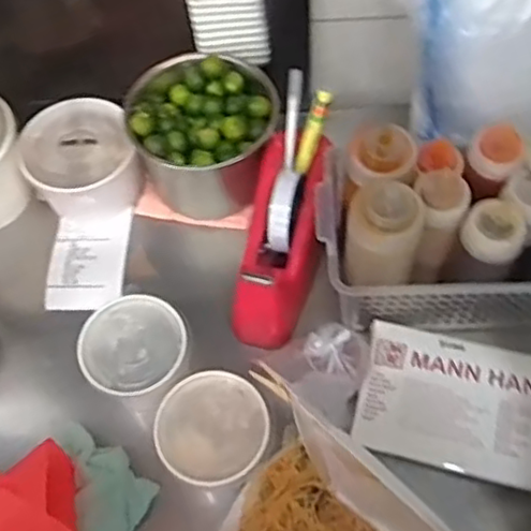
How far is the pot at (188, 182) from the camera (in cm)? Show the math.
Edges: (201, 53), (201, 220)
Physical size: about 18.2 cm
Size in the image = 220 - 53 = 167 px
Focal length: about 700 px
Distance from the camera = focal length * physical size / size in the image = 700 * 18.2 / 167 = 76.3 cm
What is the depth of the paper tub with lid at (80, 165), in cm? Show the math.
Edges: (18, 161), (141, 161)
Physical size: about 13.6 cm
Size in the image = 141 - 18 = 123 px
Distance from the camera = focal length * physical size / size in the image = 700 * 13.6 / 123 = 77.4 cm
